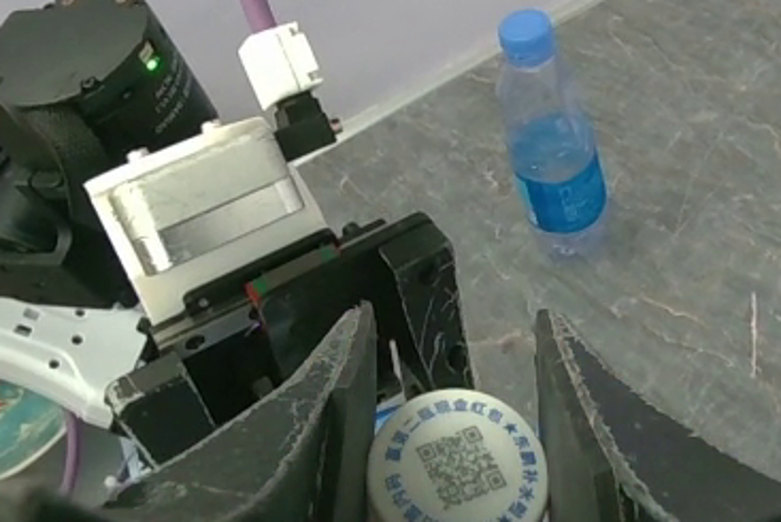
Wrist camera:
Query: Under the convention that brightness falls off with distance from the lens in a depth image, which object shows up more dimly, the bottle at (552, 150) or the white cap at (458, 486)?
Result: the bottle
Query: Is it a mistake to think the blue cap at (524, 33) is smaller in real life than the bottle at (552, 150)?
Result: no
Query: Is it a mistake to try to cover the blue cap at (524, 33) with a cloth cut exactly to the outline of the bottle at (552, 150)?
Result: no
Query: Relative to the bottle at (552, 150), is steering to the right a move toward or away from it?
Result: toward
